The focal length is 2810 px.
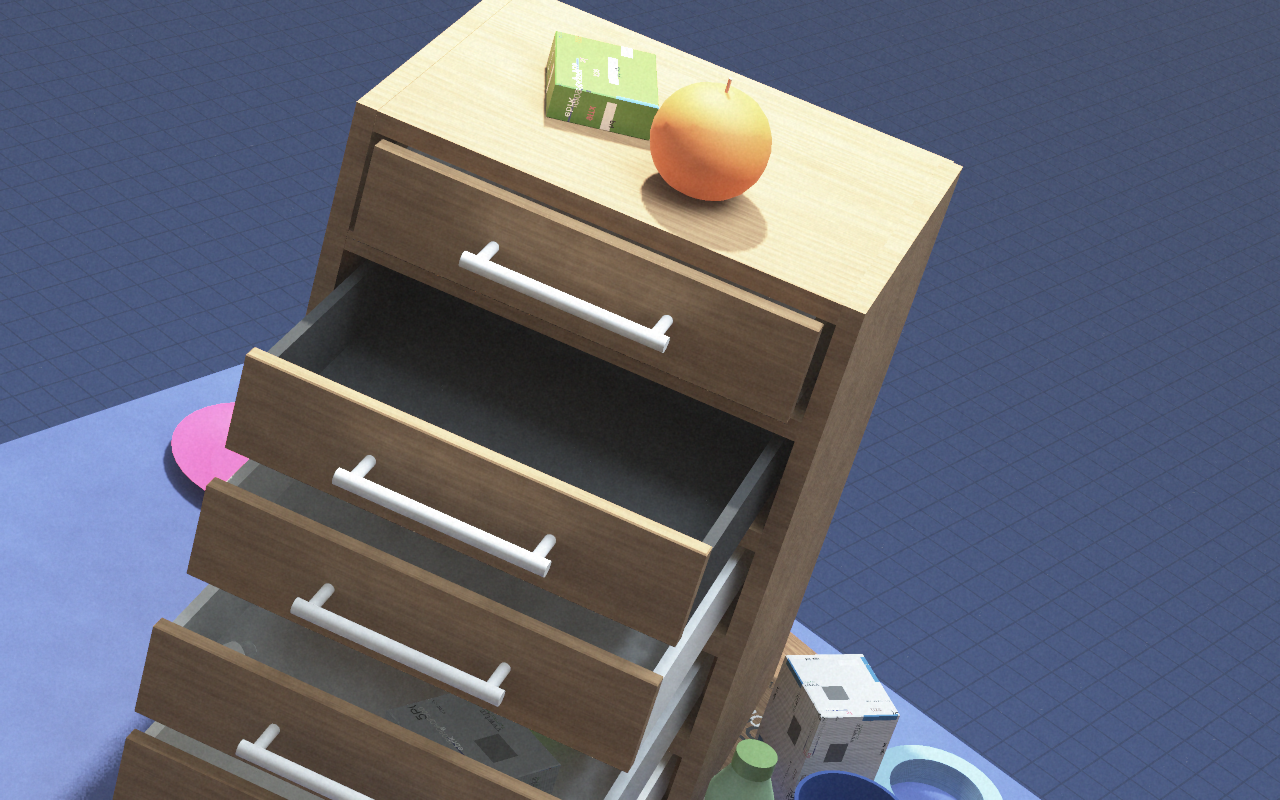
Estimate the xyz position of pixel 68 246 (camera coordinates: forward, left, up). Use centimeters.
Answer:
(417.4, 84.9, 22.8)

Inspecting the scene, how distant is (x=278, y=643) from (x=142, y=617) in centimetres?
20.3

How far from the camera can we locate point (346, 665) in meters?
1.94

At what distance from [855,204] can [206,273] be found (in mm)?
2436

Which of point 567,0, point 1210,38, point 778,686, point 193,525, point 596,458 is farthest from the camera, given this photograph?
point 1210,38

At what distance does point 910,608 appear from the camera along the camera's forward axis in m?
3.97

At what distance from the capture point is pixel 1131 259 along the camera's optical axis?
5101 mm

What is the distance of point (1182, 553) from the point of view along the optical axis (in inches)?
168.82

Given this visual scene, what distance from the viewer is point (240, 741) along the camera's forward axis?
1.82 m

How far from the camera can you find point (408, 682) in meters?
1.94

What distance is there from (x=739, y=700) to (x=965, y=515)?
220.3 centimetres

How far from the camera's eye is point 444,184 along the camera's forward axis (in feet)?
6.02

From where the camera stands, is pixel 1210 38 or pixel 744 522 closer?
pixel 744 522

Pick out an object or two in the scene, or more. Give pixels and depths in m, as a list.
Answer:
- box [826,719]: 2.018 m

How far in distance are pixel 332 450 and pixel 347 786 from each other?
0.22 m

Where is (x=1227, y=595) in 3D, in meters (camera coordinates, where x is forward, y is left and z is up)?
(4.221, -0.883, -0.294)

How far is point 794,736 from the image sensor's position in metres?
2.05

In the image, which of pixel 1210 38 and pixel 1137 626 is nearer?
pixel 1137 626
